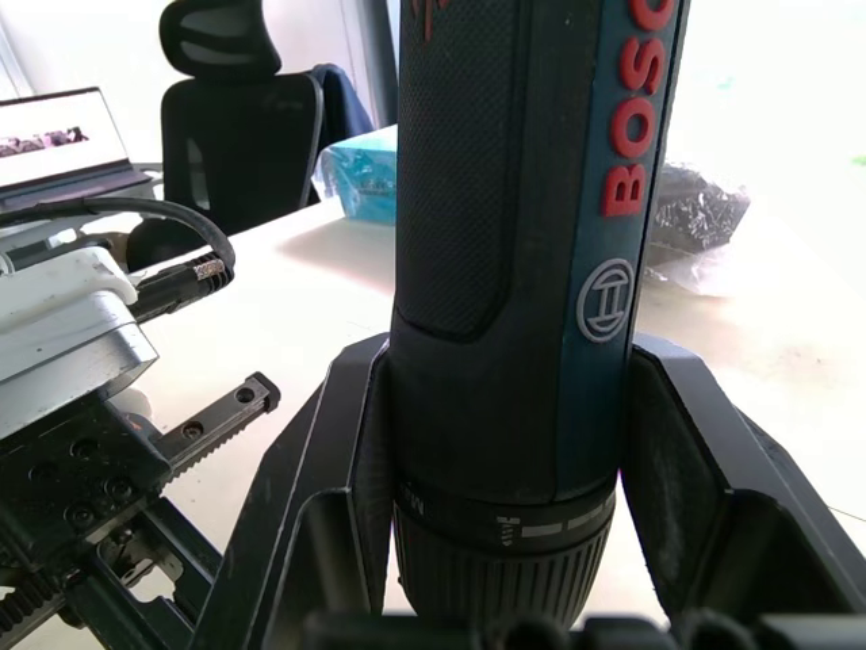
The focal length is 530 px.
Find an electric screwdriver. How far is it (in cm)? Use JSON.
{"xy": [536, 100], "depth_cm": 5.9}
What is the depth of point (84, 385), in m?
0.104
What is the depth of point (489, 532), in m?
0.077
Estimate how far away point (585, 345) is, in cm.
6.8
